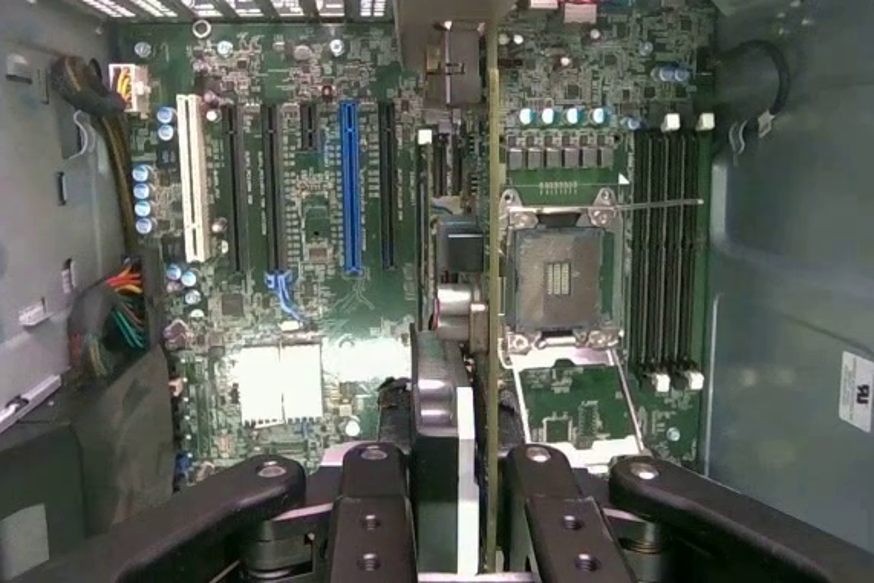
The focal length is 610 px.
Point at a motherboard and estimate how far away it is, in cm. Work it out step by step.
Location: (282, 166)
Opposite edges: (142, 244), (705, 220)
Apparent span = √((705 − 142)² + (244 − 220)²) = 564 px
Real span ≈ 31.5 cm
Depth = focal length × real span / apparent span = 610 × 31.5 / 564 = 34.1 cm
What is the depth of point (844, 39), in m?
0.243
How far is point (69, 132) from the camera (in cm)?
26.8
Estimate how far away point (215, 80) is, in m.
0.316
